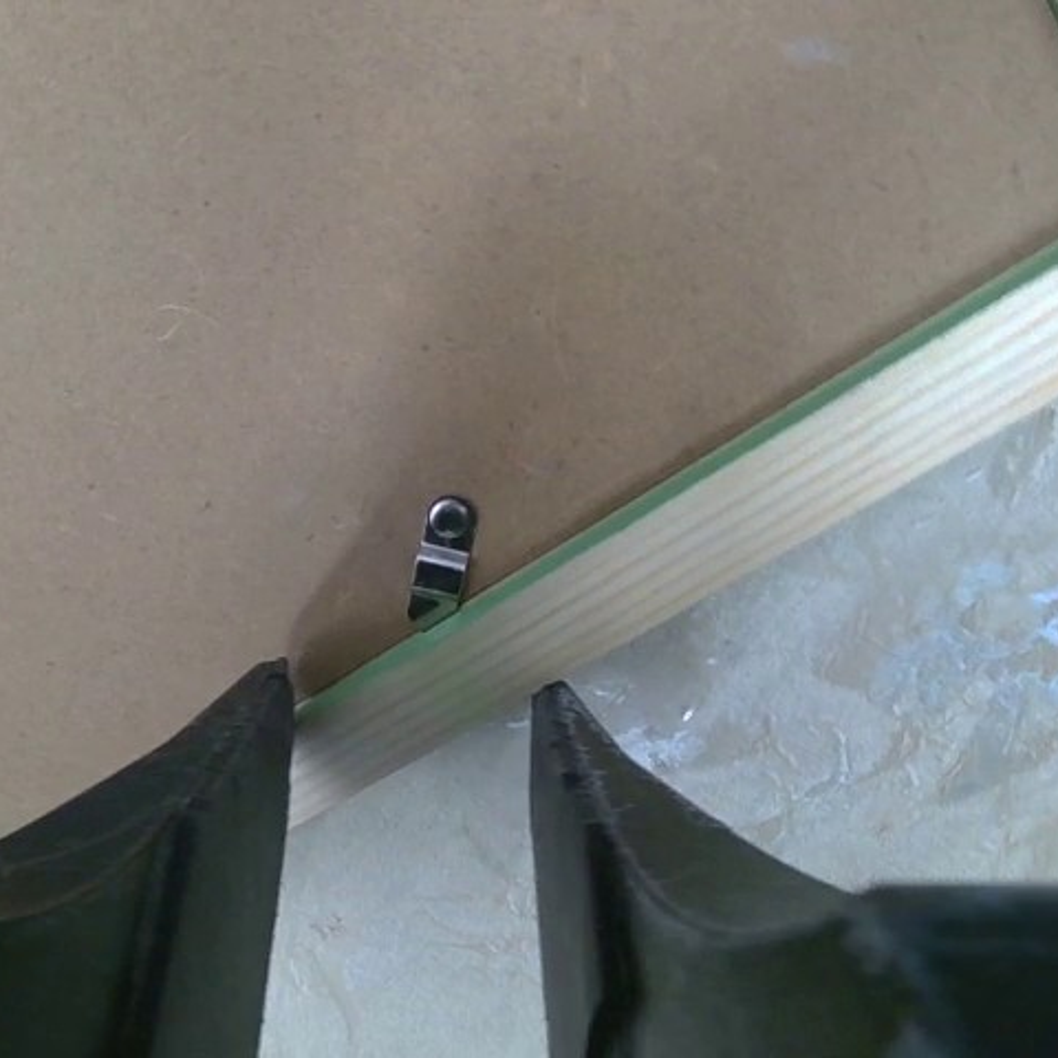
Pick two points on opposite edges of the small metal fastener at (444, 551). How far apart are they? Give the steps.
Physical span ≈ 2.2 cm
Edge pixels: (428, 627), (456, 496)
Apparent span = √((456 - 428)² + (627 - 496)²) = 134 px
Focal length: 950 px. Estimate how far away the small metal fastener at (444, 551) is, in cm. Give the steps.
Distance from the camera = focal length × physical span / apparent span = 950 × 2.2 / 134 = 15.6 cm
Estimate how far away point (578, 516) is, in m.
0.141
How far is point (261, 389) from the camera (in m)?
0.139
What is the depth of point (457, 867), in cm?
17.7
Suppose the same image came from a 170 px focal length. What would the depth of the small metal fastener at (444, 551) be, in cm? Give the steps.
Distance from the camera = focal length × physical span / apparent span = 170 × 2.2 / 134 = 2.8 cm
